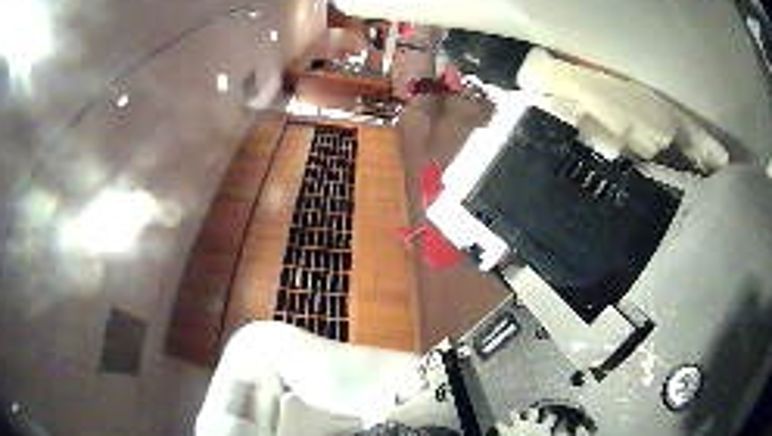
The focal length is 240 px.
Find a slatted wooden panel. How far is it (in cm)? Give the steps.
Location: (319, 235)
Opposite edges: (292, 230), (351, 234)
Span in the image = √((351 − 292)² + (234 − 230)²) = 59 px
True span ≈ 80.2 cm
Distance = focal length × true span / span in the image = 240 × 80.2 / 59 = 326.2 cm
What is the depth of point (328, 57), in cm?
516.5
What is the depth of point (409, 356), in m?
0.25
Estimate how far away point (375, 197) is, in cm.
364.2
